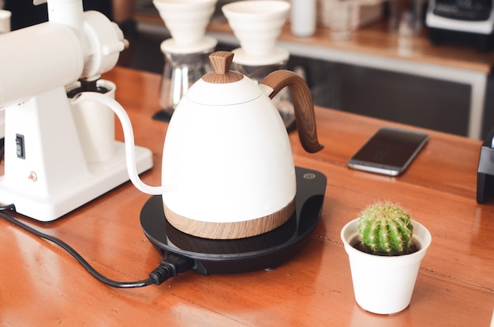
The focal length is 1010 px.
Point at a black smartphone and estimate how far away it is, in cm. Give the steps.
Location: (389, 151)
Edge pixels: (348, 166), (428, 137)
Size in the image = √((428 − 348)² + (166 − 137)²) = 85 px
Physical size ≈ 11.8 cm
Depth = focal length × physical size / size in the image = 1010 × 11.8 / 85 = 140.2 cm
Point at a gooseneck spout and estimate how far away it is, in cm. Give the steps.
Location: (127, 140)
Edge pixels: (95, 92), (156, 194)
Size in the image = √((156 − 95)² + (194 − 92)²) = 119 px
Physical size ≈ 13.5 cm
Depth = focal length × physical size / size in the image = 1010 × 13.5 / 119 = 114.6 cm
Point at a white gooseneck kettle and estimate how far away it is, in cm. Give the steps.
Location: (229, 153)
Edge pixels: (174, 224), (288, 70)
Size in the image = √((288 − 174)² + (224 − 70)²) = 192 px
Physical size ≈ 20.8 cm
Depth = focal length × physical size / size in the image = 1010 × 20.8 / 192 = 109.4 cm
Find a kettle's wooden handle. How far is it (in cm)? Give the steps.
Location: (298, 106)
Edge pixels: (280, 70), (319, 150)
Size in the image = √((319 − 280)² + (150 − 70)²) = 89 px
Physical size ≈ 10.7 cm
Depth = focal length × physical size / size in the image = 1010 × 10.7 / 89 = 121.4 cm
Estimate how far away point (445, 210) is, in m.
1.253
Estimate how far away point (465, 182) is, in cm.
132.7
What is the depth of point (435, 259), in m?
1.145
